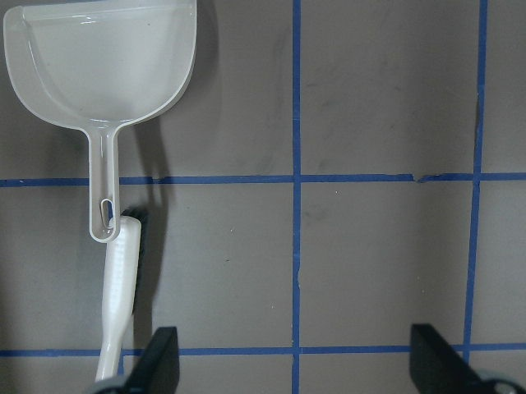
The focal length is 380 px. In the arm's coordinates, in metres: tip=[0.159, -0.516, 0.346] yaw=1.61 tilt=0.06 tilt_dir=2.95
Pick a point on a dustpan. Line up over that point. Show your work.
Dustpan: at (99, 66)
Going straight down, the gripper lands at: (272, 229)
Gap right in the image ≈ -0.214 m
Gap up in the image ≈ 0.214 m
Image right, in the arm's axes = (cos(yaw), sin(yaw)) = (cos(1.61), sin(1.61)) = (-0.039, 0.999)
Image up, in the arm's axes = (-sin(yaw), cos(yaw)) = (-0.999, -0.039)
Move = gap right × image right + gap up × image up = -0.214 × (-0.039, 0.999) + 0.214 × (-0.999, -0.039) = (-0.205, -0.222) m
New position = tip + move = (0.159, -0.516) + (-0.205, -0.222) = (-0.046, -0.738) m
Distance to move = √((-0.205)² + (-0.222)²) = 0.302 m
Lined up already (within 0.02 m)? 0.302 ≥ 0.02, so no
